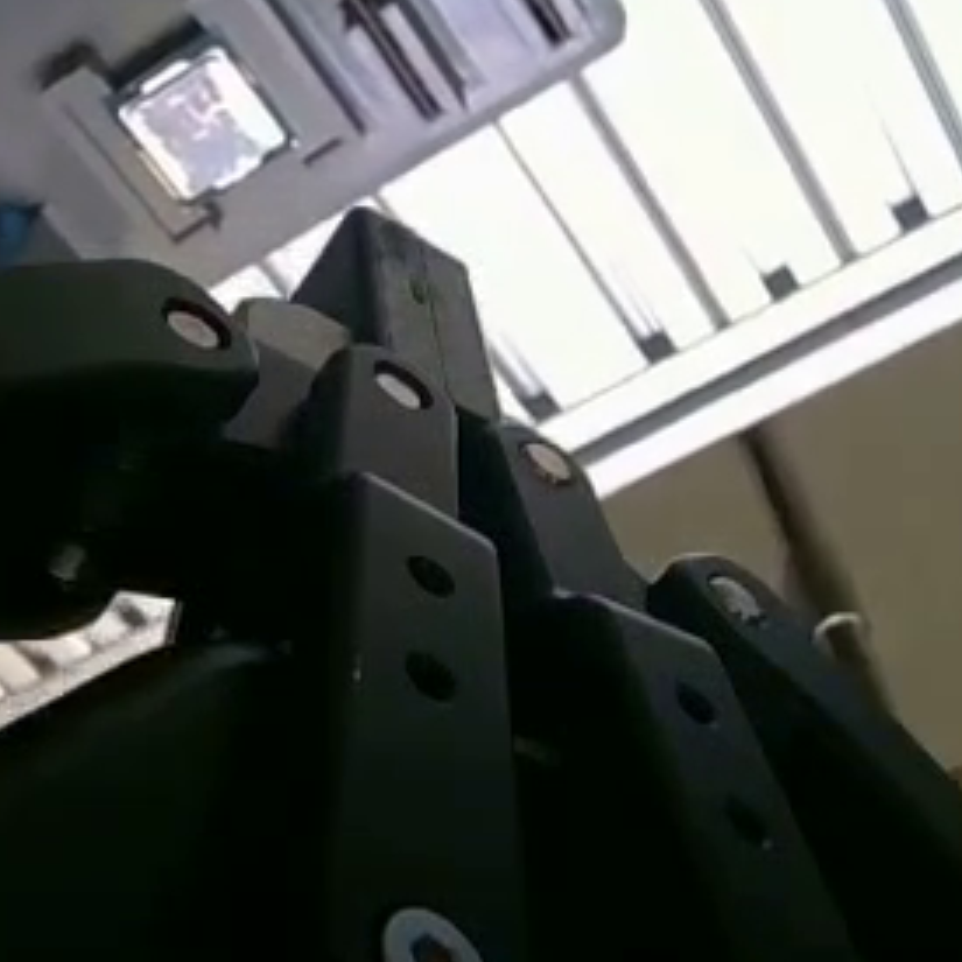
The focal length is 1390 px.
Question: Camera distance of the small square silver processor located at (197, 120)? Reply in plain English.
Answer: Somewhere near 14 inches.

